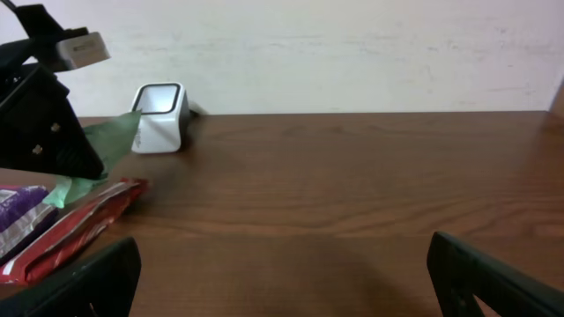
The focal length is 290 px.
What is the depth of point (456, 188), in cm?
37.7
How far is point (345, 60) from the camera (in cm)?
55.0
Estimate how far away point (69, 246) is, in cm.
28.4
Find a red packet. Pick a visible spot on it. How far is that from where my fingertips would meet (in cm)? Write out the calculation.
Where the fingertips would meet: pixel (278, 262), depth ≈ 9.5 cm
Red packet: pixel (75, 230), depth ≈ 29.2 cm
Forward = object depth - fingertip depth = 29.2 - 9.5 = 19.7 cm
Right of the fingertips ≈ -21.0 cm
Down from the fingertips ≈ 4.0 cm
Total distance = √(forward² + right² + down²) = √(19.7² + (-21.0)² + 4.0²) = 29.1 cm
